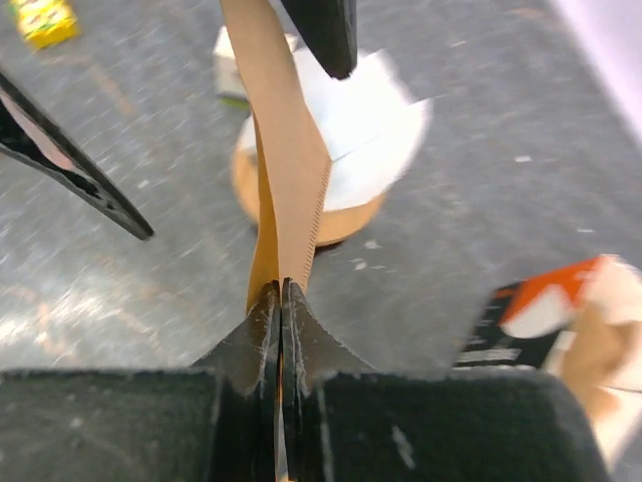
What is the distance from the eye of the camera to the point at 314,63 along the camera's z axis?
0.273 m

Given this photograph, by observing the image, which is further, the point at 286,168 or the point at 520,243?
the point at 520,243

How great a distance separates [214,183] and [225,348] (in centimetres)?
34.8

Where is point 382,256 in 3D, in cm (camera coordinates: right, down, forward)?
(5.8, 1.5, 42.5)

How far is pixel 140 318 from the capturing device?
14.46 inches

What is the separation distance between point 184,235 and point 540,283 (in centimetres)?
31.1

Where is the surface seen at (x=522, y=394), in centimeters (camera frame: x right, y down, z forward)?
(1.5, 1.2, 3.4)

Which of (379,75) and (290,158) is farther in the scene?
(379,75)

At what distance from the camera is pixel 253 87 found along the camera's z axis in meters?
0.120

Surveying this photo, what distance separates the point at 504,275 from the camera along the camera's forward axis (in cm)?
44.2

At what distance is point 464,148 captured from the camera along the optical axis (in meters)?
0.479

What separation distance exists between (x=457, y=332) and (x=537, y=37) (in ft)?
1.252

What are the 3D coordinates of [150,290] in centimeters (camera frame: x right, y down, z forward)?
(-15.2, 4.4, 37.6)

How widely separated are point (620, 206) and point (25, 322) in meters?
0.601

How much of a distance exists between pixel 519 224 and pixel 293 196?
38.5 cm

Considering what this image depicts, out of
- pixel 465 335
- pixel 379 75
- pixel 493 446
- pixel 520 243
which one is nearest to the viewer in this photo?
pixel 493 446

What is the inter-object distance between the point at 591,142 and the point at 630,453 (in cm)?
32.0

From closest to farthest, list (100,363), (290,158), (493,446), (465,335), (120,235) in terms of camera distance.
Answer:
(493,446)
(290,158)
(100,363)
(120,235)
(465,335)

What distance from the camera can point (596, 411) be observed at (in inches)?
11.72

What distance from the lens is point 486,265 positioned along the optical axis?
44.2cm

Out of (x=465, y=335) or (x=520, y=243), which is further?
(x=520, y=243)

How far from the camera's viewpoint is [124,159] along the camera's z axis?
0.408 meters

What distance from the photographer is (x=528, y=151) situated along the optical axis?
1.616 feet
